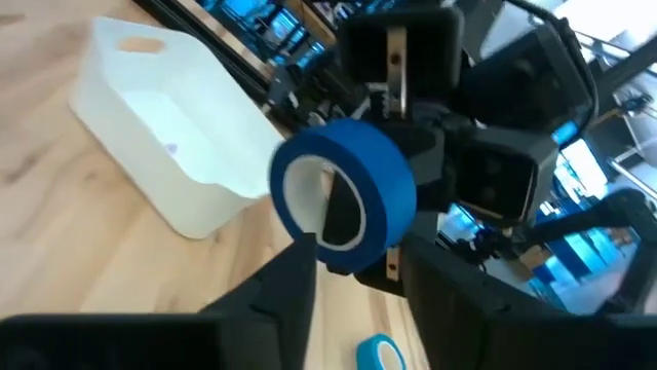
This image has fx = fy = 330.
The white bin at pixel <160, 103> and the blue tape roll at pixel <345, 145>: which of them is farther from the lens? the white bin
